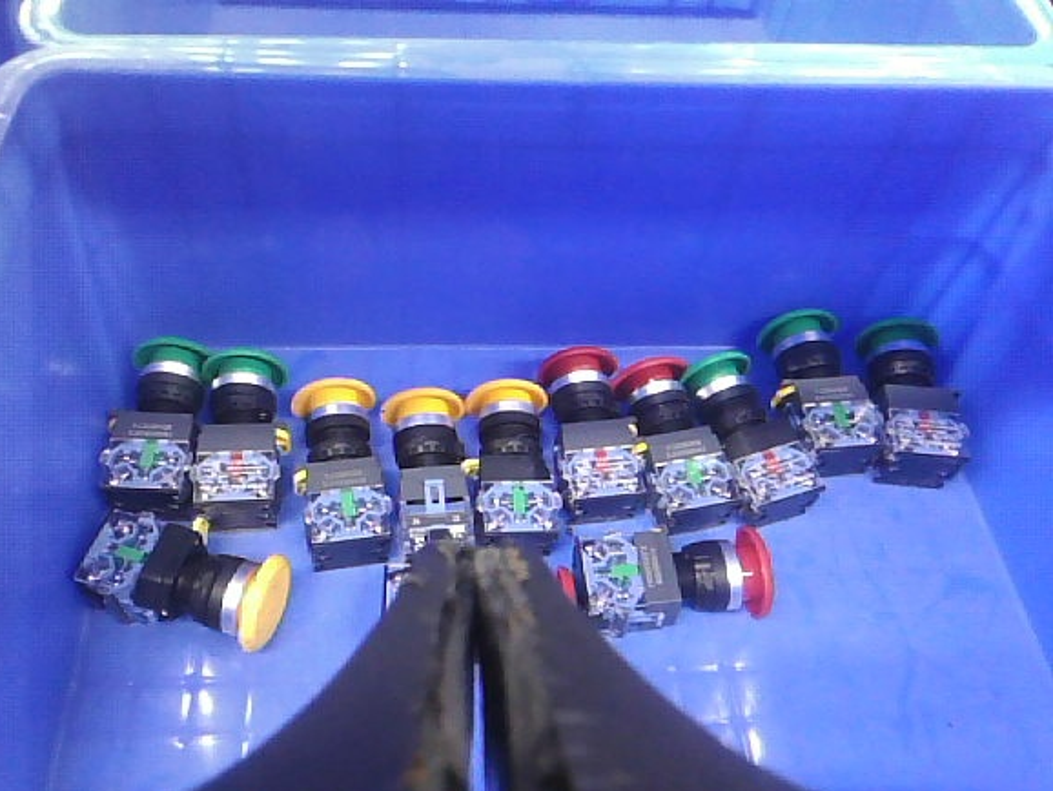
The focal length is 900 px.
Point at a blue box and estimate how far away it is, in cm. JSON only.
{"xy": [387, 223], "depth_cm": 38.1}
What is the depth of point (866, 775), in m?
0.345
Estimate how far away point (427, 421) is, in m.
0.387
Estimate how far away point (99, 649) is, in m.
0.351
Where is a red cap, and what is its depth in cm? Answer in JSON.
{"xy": [569, 359], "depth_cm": 41.4}
